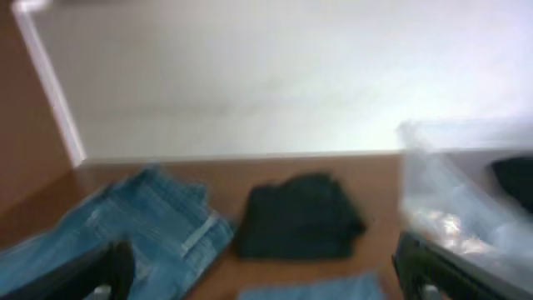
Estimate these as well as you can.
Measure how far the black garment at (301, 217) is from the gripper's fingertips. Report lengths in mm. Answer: 324
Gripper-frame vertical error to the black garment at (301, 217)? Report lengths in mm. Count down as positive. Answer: 198
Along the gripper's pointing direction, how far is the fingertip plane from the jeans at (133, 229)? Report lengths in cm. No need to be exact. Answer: 21
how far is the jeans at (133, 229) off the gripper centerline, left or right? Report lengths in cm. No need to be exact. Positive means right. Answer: -18
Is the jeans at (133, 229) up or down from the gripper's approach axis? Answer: down
